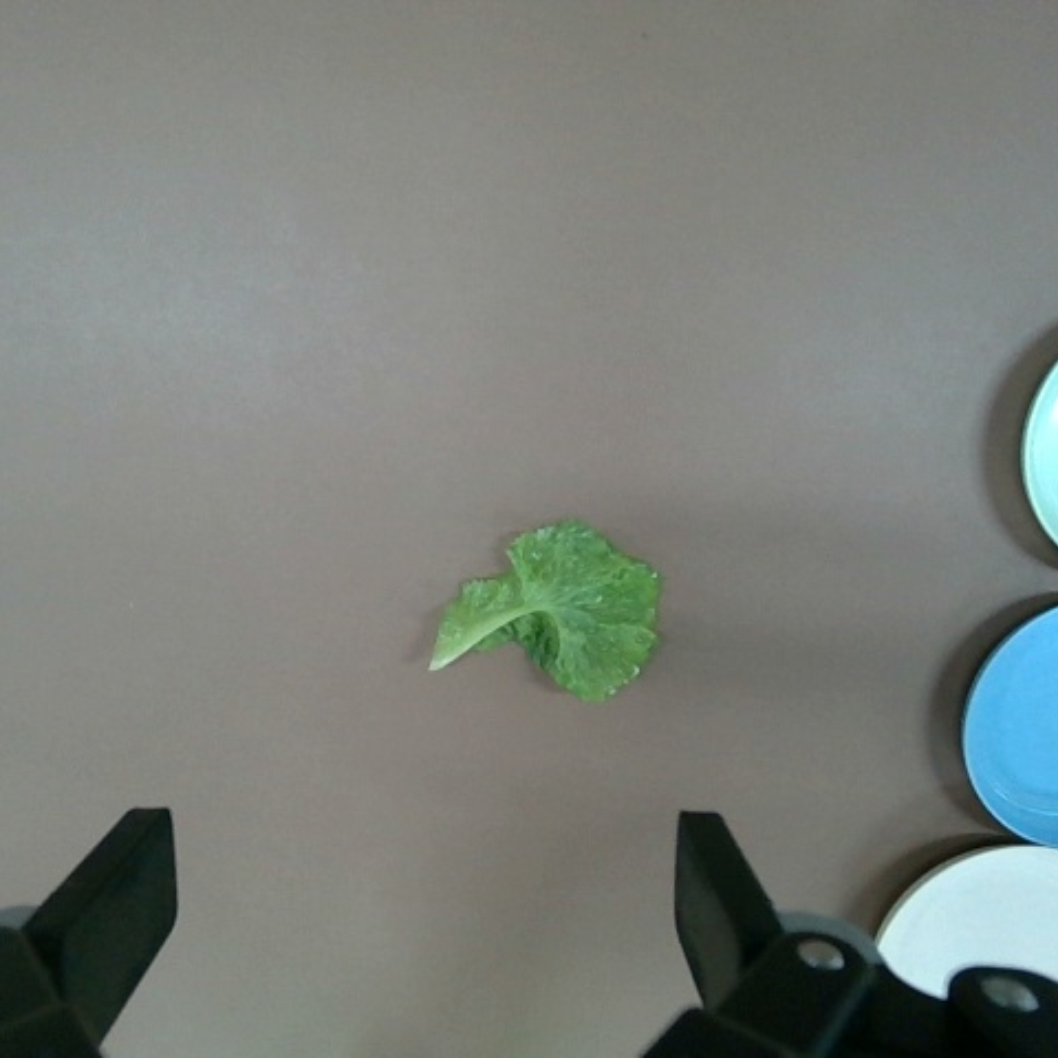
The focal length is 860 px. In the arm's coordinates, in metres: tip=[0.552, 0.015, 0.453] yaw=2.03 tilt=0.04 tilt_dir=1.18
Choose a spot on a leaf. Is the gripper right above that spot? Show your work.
Leaf: at (576, 600)
Going straight down, the gripper lands at: (447, 549)
Gap right in the picture ≈ 0.090 m
Gap up in the picture ≈ -0.035 m
Picture right, in the arm's axes = (cos(yaw), sin(yaw)) = (cos(2.03), sin(2.03)) = (-0.443, 0.896)
Picture up, in the arm's axes = (-sin(yaw), cos(yaw)) = (-0.896, -0.443)
Move = gap right × picture right + gap up × picture up = 0.090 × (-0.443, 0.896) + (-0.035) × (-0.896, -0.443) = (-0.009, 0.096) m
Target = tip + move = (0.552, 0.015) + (-0.009, 0.096) = (0.543, 0.111) m
Length of the move = √((-0.009)² + 0.096²) = 0.096 m
Lined up (within 0.02 m)? 0.096 ≥ 0.02, so no
